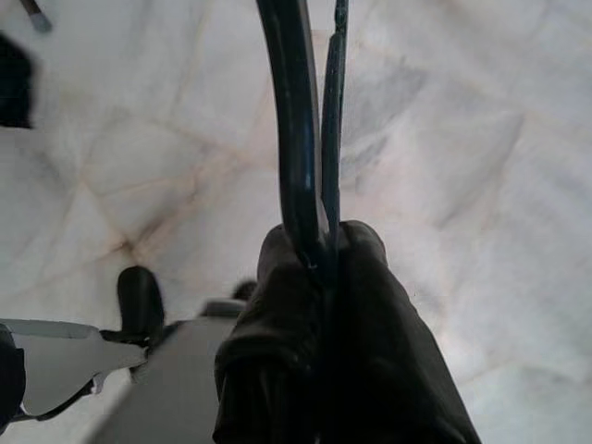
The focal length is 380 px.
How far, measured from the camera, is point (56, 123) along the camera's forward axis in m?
0.669

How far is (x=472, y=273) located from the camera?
60.9 centimetres

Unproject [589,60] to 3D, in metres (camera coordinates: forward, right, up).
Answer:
(0.626, 0.493, 0.266)

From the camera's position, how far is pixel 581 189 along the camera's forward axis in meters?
0.614

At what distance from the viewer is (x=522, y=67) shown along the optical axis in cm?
63.1

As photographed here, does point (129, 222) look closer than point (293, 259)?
No

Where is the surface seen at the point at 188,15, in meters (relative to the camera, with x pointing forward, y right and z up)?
(0.668, -0.196, 0.367)

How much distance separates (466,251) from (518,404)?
0.830 ft

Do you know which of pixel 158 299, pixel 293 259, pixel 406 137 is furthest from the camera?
pixel 406 137

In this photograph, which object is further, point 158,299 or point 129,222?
point 129,222

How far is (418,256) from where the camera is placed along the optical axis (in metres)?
0.614

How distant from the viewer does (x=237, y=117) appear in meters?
0.645

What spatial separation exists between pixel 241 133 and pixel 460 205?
0.389 m

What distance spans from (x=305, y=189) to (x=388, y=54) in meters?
0.666

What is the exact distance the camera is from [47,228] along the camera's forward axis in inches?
25.60

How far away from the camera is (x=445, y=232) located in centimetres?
61.6

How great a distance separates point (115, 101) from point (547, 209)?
767 mm
